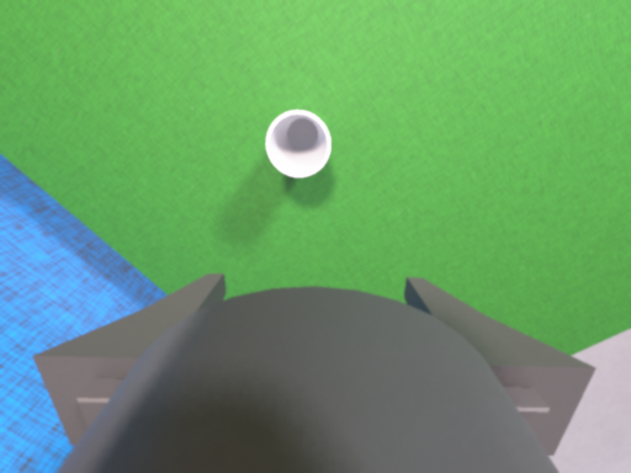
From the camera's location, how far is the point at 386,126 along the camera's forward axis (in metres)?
0.428

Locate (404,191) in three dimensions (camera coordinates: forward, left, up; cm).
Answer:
(46.7, -13.6, 6.9)

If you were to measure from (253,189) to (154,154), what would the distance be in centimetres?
14.9

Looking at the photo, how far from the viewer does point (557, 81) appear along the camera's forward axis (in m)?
0.404

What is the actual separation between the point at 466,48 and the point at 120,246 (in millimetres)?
589

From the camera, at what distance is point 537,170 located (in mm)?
453

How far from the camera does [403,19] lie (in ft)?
1.236

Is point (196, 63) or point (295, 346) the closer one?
point (295, 346)

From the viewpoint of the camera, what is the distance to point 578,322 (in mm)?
568

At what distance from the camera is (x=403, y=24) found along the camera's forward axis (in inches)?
14.91

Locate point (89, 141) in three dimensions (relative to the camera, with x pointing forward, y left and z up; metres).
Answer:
(0.440, 0.324, 0.137)

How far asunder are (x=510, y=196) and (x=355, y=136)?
258 millimetres

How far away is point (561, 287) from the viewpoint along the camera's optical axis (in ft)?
1.762

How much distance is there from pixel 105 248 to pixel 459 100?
2.425ft

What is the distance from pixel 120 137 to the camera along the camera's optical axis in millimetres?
437

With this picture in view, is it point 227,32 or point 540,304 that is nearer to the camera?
point 227,32

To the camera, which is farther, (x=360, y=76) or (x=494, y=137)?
(x=494, y=137)
